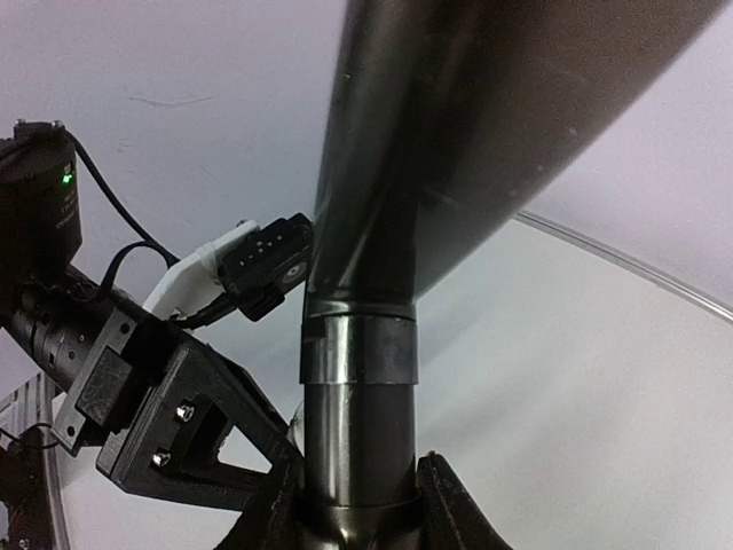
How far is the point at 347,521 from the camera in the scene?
70 millimetres

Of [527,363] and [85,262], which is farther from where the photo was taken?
[85,262]

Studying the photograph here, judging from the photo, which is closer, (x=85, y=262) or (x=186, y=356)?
(x=186, y=356)

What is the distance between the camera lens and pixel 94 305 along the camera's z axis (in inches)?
6.19

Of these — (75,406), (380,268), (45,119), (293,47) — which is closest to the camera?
(380,268)

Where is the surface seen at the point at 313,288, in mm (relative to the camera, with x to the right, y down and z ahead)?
(-10, 3, 90)

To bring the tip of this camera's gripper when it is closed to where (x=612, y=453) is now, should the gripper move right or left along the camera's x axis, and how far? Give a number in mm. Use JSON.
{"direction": "right", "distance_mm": 210}

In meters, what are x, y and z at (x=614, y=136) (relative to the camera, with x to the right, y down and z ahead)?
(0.301, -0.163, 0.378)

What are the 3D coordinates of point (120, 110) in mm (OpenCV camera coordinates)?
(-300, -208, 406)

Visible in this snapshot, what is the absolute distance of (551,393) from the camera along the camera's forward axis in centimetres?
32.2

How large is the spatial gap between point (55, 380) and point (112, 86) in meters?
0.408

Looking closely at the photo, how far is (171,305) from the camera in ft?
0.534

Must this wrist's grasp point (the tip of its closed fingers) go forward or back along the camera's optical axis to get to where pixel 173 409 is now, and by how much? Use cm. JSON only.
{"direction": "forward", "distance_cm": 3.4}

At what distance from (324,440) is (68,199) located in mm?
156

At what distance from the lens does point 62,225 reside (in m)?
0.144

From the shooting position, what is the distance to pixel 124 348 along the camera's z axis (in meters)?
0.122

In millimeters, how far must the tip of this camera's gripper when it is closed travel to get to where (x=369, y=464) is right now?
22

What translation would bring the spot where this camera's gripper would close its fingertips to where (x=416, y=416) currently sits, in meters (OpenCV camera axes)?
(0.050, 0.077, 0.248)

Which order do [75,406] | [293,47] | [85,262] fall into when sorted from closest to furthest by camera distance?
[75,406] → [85,262] → [293,47]

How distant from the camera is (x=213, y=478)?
13.5 centimetres

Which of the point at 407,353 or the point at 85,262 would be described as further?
the point at 85,262

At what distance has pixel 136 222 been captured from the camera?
0.469 meters

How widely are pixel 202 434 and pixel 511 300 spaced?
0.365 meters

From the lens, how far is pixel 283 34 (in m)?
0.494

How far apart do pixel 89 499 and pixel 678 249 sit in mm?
748

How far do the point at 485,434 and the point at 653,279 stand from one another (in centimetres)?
29.5

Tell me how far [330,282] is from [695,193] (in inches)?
18.00
